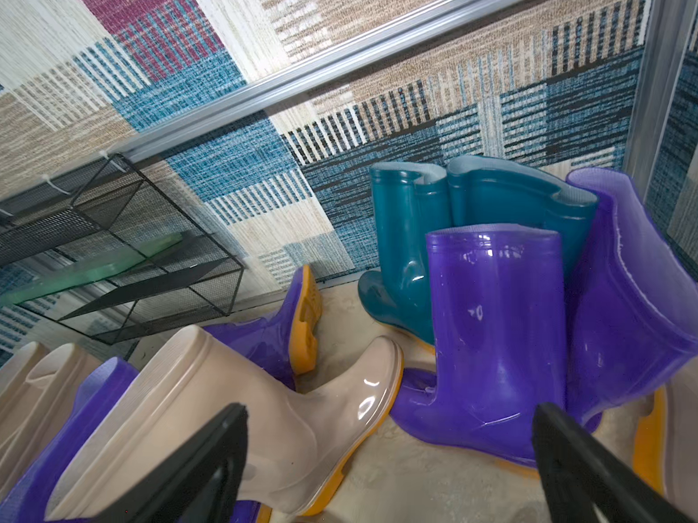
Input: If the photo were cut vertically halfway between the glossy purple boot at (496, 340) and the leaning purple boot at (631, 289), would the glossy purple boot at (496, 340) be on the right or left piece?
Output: left
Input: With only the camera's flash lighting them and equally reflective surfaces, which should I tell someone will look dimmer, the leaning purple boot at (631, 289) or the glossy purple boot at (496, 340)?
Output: the glossy purple boot
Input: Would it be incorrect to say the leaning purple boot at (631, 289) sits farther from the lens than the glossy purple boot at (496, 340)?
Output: yes
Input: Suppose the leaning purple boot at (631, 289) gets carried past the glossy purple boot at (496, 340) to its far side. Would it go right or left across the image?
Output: left
